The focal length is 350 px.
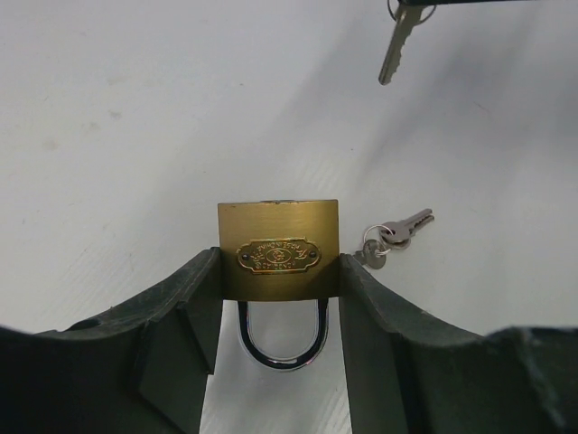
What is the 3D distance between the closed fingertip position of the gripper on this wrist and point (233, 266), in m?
0.021

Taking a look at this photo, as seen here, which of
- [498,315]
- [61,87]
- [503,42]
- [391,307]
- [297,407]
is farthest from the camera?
[503,42]

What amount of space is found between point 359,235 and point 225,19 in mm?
213

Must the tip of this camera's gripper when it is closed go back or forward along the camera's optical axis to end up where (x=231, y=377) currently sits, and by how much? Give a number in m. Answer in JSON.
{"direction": "forward", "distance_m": 0.049}

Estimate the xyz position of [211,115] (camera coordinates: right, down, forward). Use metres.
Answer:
(-0.060, -0.077, 0.259)

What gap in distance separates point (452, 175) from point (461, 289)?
0.084 metres

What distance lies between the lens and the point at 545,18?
330 millimetres

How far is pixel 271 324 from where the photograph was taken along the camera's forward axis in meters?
0.211

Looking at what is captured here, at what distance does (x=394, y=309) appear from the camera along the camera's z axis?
3.40 inches

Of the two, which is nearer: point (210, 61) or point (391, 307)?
point (391, 307)

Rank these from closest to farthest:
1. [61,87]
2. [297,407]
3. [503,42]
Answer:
1. [297,407]
2. [61,87]
3. [503,42]

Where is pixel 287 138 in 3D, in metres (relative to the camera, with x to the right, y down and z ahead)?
(-0.004, -0.059, 0.258)

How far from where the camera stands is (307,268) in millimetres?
138

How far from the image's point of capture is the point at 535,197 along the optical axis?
25.8cm

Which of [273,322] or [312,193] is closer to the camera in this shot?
[273,322]

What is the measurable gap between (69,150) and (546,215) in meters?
0.341

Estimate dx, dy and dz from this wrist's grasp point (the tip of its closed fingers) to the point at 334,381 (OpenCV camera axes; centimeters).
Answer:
(2.9, 7.6, 5.3)

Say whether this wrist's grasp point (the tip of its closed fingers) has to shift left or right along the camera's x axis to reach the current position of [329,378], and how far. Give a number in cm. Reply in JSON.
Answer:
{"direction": "right", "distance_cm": 2.6}

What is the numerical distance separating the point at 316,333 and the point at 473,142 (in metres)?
0.203

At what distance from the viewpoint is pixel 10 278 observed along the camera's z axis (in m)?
0.207

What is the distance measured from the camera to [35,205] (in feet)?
0.733

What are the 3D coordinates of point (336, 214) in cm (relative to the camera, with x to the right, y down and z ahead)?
(1.7, -0.2, 14.0)

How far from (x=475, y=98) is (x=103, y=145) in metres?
0.289

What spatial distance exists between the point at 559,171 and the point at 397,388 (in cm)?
28.3

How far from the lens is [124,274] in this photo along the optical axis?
21.3 centimetres

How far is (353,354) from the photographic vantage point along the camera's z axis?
0.116 m

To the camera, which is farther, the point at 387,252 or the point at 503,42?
the point at 503,42
